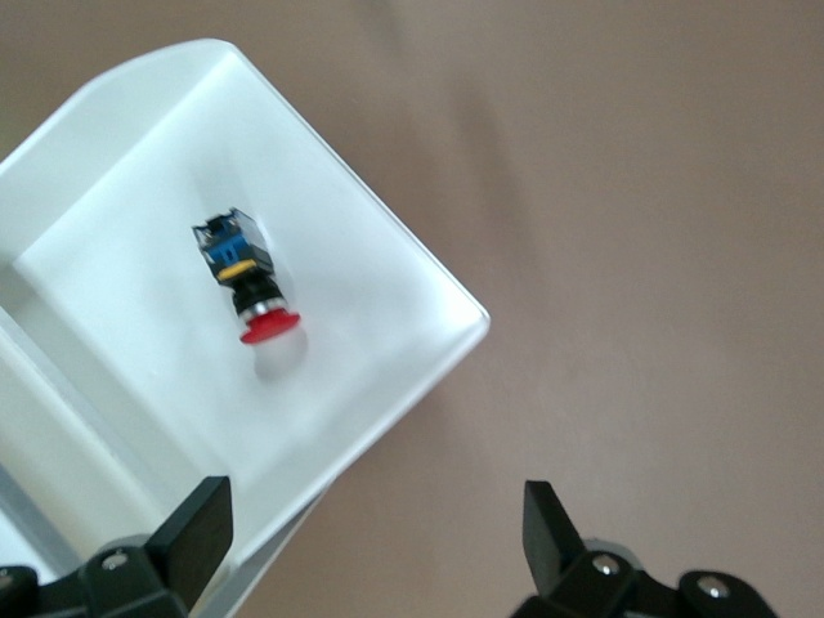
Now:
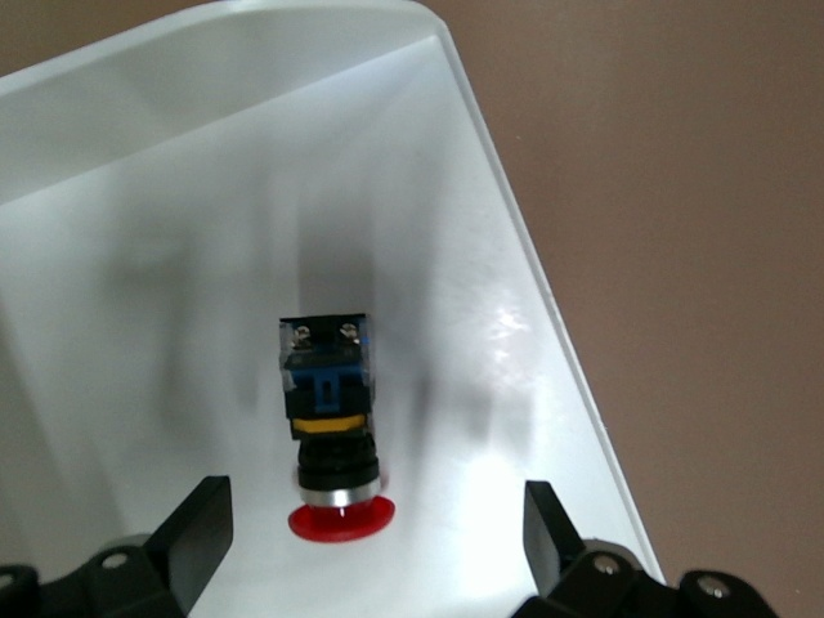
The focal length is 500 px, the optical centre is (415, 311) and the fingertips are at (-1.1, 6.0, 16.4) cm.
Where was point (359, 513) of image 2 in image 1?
[279, 318]
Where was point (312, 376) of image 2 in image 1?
[219, 250]
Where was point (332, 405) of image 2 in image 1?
[234, 260]
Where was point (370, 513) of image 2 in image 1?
[284, 315]
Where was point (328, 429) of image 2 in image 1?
[237, 272]
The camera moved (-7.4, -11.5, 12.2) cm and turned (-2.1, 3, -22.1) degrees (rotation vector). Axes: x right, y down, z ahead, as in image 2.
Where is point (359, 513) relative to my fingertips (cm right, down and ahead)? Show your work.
Match in image 1: (279, 318)
Lens distortion: small
With the camera's turn undone = (279, 318) rotated by (2.1, -3, 22.1) degrees = (262, 242)
Disparity in y = 242 - 513 = -271 px
Pixels from centre = 242 - 311 = -69 px
Depth = (focal length × move down - pixels from centre × move ahead) / disparity = (500 × (-11.5) - (-69) × 12.2) / (-271) = (-5750 - (-841.8)) / (-271) = -4908.2 / (-271) = 18.1 cm
Right of the camera = (x - centre x) × depth / focal length = (359 - 415) × 18.1 / 500 = -2.0 cm
Down from the camera = (y - centre y) × depth / focal length = (513 - 311) × 18.1 / 500 = 7.3 cm
From the fingertips = (right, down, depth) - fingertips = (-2.0, 7.3, 18.1) - (-1.1, 6.0, 16.4) = (-0.9, 1.3, 1.7) cm
Between the fingers? no
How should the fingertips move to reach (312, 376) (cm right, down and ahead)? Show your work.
Match in image 1: (219, 250)
Lens distortion: small
With the camera's turn undone = (219, 250) rotated by (2.1, -3, 22.1) degrees = (229, 154)
Disparity in y = 154 - 376 = -222 px
Pixels from centre = 154 - 311 = -157 px
Depth = (focal length × move down - pixels from centre × move ahead) / disparity = (500 × (-11.5) - (-157) × 12.2) / (-222) = (-5750 - (-1915.4)) / (-222) = -3834.6 / (-222) = 17.3 cm
Right of the camera = (x - centre x) × depth / focal length = (312 - 415) × 17.3 / 500 = -3.6 cm
Down from the camera = (y - centre y) × depth / focal length = (376 - 311) × 17.3 / 500 = 2.2 cm
From the fingertips = (right, down, depth) - fingertips = (-3.6, 2.2, 17.3) - (-1.1, 6.0, 16.4) = (-2.5, -3.8, 0.9) cm
Between the fingers? no
